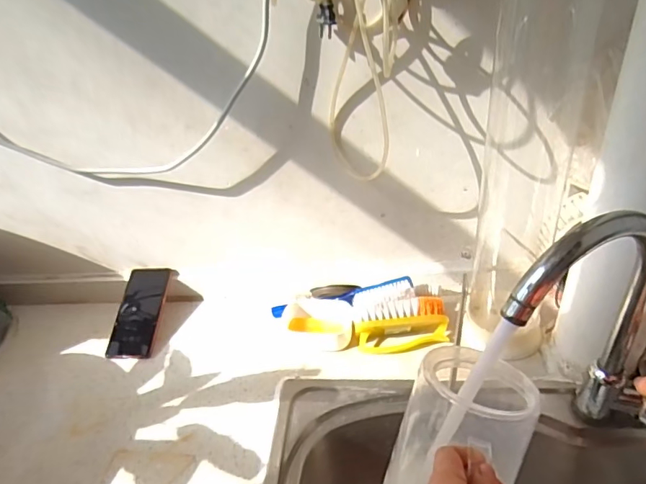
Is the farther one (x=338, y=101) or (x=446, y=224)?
(x=446, y=224)

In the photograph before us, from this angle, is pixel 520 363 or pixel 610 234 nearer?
pixel 610 234

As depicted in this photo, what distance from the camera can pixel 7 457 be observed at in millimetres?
620

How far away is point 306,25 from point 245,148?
0.191 metres

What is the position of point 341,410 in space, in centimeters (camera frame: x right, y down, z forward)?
(2.4, 22.3, 63.3)

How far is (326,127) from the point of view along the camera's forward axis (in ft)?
2.183

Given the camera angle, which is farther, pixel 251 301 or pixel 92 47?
pixel 251 301

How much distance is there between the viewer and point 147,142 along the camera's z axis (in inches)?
27.61

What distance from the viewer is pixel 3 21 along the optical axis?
61.0 cm

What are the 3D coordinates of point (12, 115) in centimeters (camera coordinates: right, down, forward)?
(-44.8, -18.2, 68.8)

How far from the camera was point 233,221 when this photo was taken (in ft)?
2.538

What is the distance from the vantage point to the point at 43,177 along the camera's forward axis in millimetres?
735

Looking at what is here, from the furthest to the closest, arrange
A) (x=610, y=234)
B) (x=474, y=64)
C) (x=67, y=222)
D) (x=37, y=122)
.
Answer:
(x=67, y=222) > (x=37, y=122) > (x=474, y=64) > (x=610, y=234)

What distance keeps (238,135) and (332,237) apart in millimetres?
216

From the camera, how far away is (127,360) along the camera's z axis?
0.734 metres

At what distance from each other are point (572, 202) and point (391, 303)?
0.287 metres

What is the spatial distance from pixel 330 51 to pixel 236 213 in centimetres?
29.3

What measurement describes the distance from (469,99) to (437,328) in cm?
32.8

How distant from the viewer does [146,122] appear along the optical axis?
68.5 centimetres

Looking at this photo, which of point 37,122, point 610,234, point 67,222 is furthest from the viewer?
point 67,222

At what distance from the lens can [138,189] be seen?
0.747 meters

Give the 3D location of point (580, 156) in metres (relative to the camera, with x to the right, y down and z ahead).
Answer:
(0.344, -0.114, 0.636)

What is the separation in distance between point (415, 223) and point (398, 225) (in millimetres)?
27
